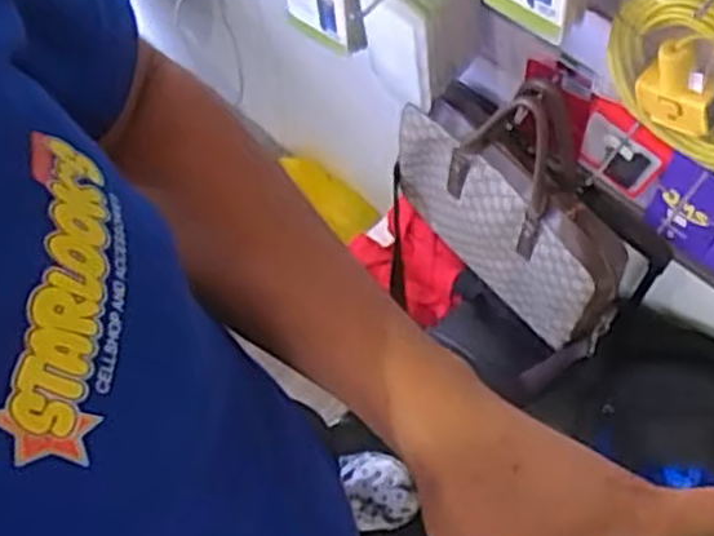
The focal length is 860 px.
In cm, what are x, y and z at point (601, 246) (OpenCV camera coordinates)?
(28.8, -2.5, 98.9)

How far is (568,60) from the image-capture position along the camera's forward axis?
90.1cm

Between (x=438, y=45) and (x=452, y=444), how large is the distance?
26.82 inches

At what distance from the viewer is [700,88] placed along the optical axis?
2.366ft

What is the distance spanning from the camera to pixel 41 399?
9.11 inches

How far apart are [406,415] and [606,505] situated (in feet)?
0.28

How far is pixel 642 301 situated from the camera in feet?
4.14

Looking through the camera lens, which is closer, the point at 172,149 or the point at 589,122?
the point at 172,149

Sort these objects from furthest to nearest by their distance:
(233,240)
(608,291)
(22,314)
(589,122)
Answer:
(608,291)
(589,122)
(233,240)
(22,314)

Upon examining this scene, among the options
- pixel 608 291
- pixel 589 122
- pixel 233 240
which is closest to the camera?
pixel 233 240

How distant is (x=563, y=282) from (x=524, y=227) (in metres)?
0.08

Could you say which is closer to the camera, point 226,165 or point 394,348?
point 394,348

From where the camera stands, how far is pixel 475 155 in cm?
103.1

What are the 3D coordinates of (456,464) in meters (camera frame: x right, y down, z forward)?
(0.039, 0.074, 0.334)

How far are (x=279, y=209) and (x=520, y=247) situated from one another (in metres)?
0.69

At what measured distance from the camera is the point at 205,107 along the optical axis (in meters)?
0.43

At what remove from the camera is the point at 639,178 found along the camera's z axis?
958 mm

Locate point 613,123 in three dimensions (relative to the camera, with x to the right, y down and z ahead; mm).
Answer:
(278, -156, 898)

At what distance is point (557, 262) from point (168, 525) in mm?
806

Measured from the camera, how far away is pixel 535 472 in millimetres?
330

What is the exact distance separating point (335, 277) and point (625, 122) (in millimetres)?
592

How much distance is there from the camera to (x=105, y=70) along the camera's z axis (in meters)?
0.37

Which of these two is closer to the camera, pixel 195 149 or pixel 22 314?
pixel 22 314
